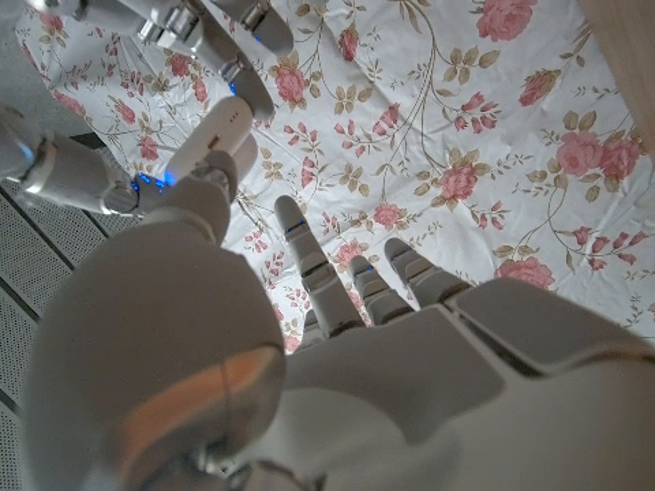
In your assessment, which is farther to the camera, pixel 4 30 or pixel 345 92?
pixel 4 30

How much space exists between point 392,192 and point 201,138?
0.460 m

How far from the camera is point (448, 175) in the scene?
524 mm

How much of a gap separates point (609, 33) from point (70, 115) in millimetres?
1721

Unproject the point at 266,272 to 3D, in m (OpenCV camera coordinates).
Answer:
(-0.153, 0.061, 0.750)

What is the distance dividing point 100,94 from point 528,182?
0.911 metres

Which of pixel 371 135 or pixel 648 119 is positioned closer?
pixel 648 119

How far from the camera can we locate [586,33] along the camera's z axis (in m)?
0.410

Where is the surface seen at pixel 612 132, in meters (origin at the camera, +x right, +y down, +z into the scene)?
(0.388, -0.141, 0.443)

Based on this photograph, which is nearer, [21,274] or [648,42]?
[648,42]

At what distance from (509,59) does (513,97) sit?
4.7 cm

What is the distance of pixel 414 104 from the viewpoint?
507mm

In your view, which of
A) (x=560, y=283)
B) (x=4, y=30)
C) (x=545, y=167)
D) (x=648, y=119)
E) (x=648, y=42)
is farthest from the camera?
(x=4, y=30)

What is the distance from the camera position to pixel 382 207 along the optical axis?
1.906 feet

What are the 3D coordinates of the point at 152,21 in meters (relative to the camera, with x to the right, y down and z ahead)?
(-0.079, -0.093, 0.134)

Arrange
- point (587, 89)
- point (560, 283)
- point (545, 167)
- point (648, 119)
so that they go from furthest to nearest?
point (560, 283) > point (545, 167) > point (587, 89) > point (648, 119)

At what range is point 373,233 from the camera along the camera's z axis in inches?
24.07

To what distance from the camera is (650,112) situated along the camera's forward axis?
0.384 m

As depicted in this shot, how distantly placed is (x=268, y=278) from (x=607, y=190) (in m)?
0.644

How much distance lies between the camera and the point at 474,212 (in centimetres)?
53.6

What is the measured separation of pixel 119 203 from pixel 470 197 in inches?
20.58

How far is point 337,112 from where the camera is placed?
55.1 centimetres

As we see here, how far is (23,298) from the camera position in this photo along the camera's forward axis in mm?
1034
